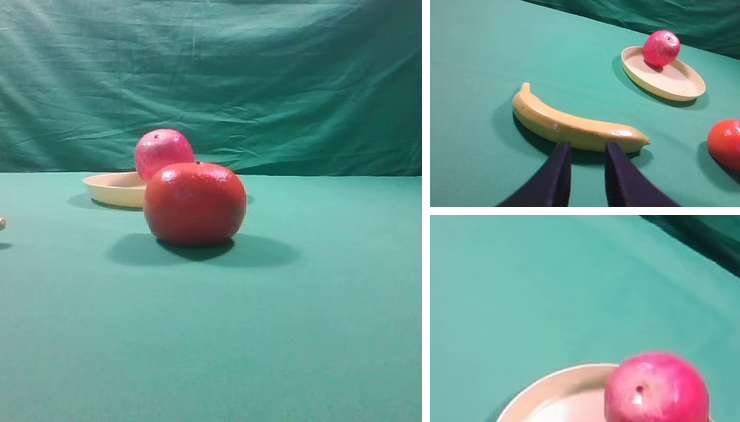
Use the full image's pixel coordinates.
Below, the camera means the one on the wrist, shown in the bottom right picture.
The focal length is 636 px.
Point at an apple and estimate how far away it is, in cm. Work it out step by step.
Location: (657, 404)
Opposite edges: (608, 419), (705, 386)
Size in the image = sqrt((705 - 608)^2 + (419 - 386)^2) = 102 px
Physical size: about 7.2 cm
Depth = focal length * physical size / size in the image = 636 * 7.2 / 102 = 44.9 cm
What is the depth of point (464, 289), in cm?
57.2
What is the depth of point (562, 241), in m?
0.612
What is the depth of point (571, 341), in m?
0.541
